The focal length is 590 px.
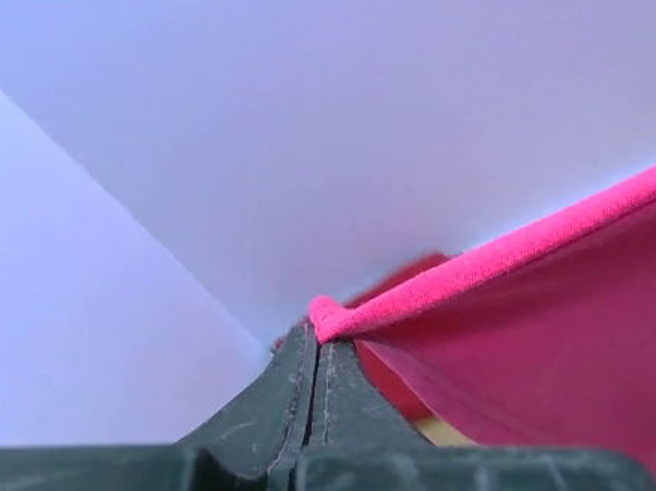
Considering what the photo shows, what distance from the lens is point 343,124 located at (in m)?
0.65

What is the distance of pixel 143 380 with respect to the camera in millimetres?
561

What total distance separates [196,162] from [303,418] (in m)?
0.60

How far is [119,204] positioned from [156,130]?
0.323 ft

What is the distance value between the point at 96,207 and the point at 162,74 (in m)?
0.15

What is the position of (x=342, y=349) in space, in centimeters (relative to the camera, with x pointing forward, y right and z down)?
(12.2, 0.3, 2.2)

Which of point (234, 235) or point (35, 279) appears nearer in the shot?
point (35, 279)

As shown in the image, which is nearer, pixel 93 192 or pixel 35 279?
pixel 35 279

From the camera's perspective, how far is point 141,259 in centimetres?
65.4

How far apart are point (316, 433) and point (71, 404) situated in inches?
17.45

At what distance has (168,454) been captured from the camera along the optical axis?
1.35 inches

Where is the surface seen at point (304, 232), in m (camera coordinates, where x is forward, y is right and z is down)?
(0.737, -0.029, -0.015)

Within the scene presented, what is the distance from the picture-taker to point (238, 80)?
602 millimetres

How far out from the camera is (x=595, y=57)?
2.072 feet

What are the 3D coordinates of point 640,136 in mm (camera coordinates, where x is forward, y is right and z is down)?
(702, 379, -132)

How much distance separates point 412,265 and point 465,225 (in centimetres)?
9.0

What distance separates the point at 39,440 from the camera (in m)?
0.42

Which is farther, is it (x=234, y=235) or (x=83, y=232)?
(x=234, y=235)

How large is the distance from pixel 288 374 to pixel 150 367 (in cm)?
51.3

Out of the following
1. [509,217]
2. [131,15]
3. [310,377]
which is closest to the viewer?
[310,377]

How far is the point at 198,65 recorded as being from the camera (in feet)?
1.93

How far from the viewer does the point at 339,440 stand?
75 mm

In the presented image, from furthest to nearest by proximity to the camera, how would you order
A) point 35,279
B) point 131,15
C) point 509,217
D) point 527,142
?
point 509,217 > point 527,142 > point 131,15 > point 35,279
